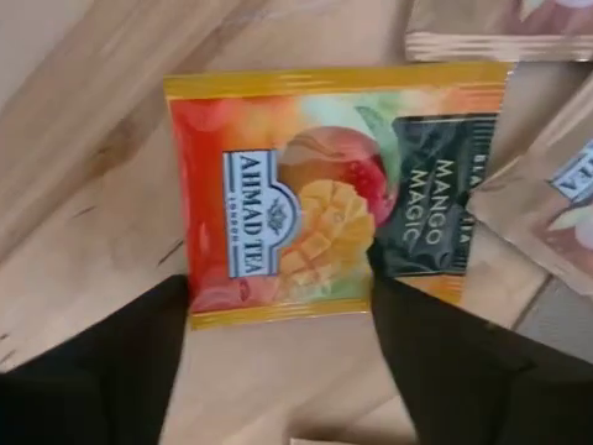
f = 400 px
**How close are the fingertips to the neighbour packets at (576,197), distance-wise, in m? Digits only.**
0.073

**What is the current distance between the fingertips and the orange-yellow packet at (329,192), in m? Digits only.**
0.036

